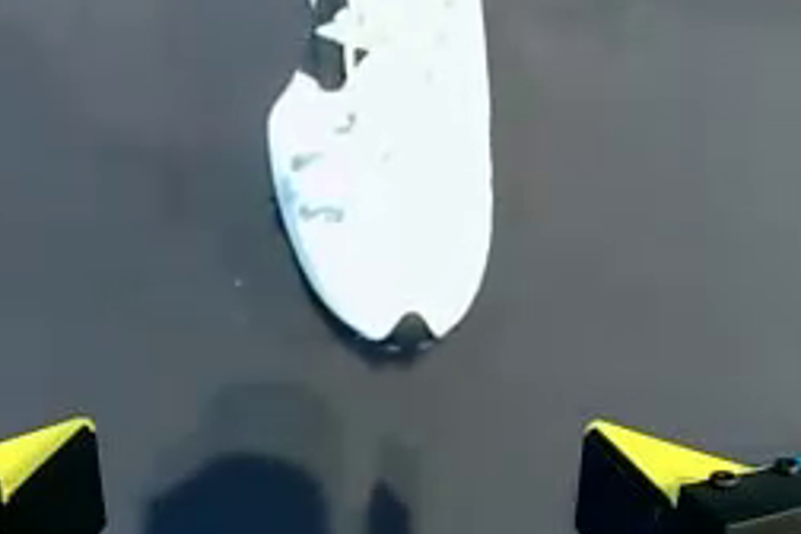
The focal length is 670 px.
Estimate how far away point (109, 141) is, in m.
0.358
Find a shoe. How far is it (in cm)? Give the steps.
Location: (379, 125)
Opposite edges: (304, 68), (485, 62)
Apparent size = sqrt((485 - 304)^2 + (68 - 62)^2) = 181 px
True size: about 8.7 cm
Depth = focal length * true size / apparent size = 670 * 8.7 / 181 = 32.2 cm
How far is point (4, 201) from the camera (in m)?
0.340
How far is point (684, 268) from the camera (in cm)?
36.2
